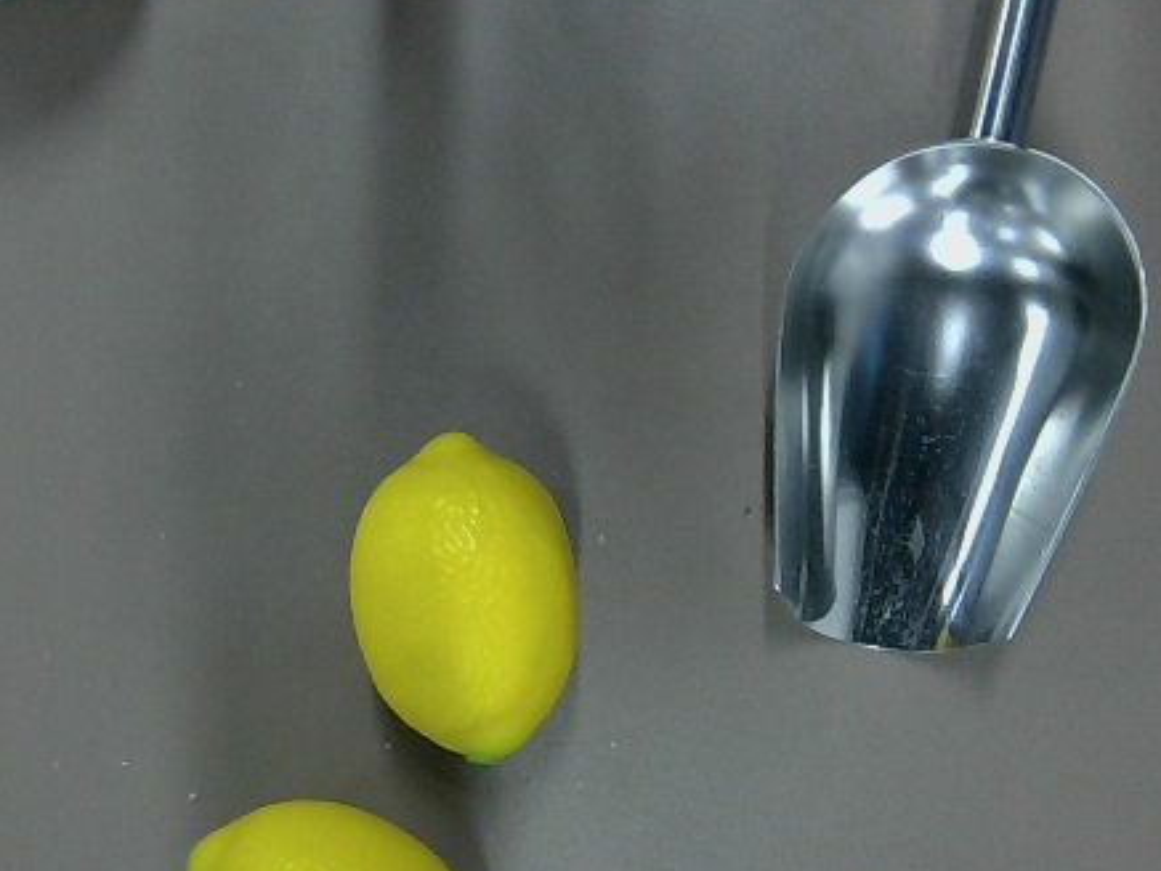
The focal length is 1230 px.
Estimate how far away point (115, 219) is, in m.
0.399
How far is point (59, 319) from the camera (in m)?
0.399
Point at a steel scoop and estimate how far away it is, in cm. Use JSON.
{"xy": [968, 301], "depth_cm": 34.4}
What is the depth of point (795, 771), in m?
0.377
